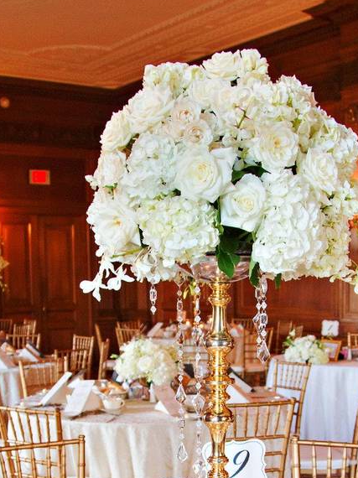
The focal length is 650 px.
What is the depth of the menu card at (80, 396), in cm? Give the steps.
Endpoints: (63, 407), (102, 407)
Real size ≈ 23.2 cm
Size in the image = 102 − 63 = 39 px
Distance = focal length × real size ÷ size in the image = 650 × 23.2 ÷ 39 = 386.7 cm
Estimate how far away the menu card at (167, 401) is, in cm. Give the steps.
Endpoints: (163, 385), (173, 417)
Real size ≈ 20.2 cm
Size in the image = √((173 − 163)² + (417 − 385)²) = 34 px
Distance = focal length × real size ÷ size in the image = 650 × 20.2 ÷ 34 = 386.2 cm
